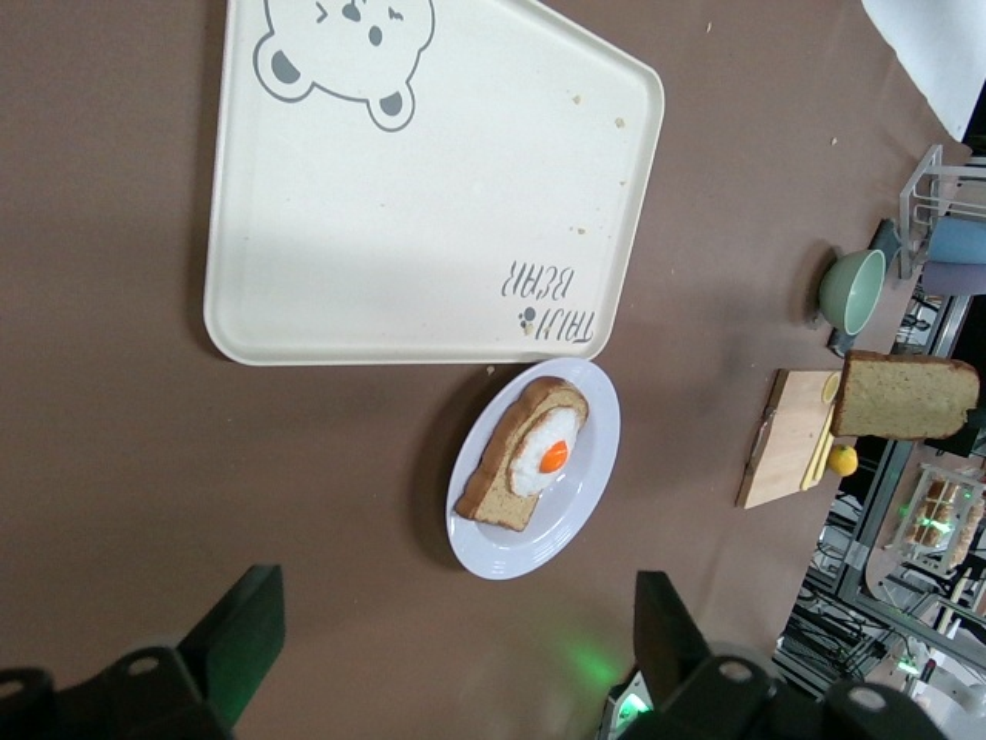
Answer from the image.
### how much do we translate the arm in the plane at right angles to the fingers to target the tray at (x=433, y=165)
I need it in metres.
left: 0.035 m / up: 0.186 m

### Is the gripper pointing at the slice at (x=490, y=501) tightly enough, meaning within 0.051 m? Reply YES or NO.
NO

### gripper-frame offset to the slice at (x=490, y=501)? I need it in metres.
right: 0.004 m / down: 0.070 m / forward: 0.326 m

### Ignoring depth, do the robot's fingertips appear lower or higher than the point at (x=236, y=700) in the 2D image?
higher

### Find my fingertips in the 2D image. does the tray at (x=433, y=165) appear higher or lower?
higher

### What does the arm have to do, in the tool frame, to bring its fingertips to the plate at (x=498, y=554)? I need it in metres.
right: 0.010 m / down: 0.136 m / forward: 0.379 m

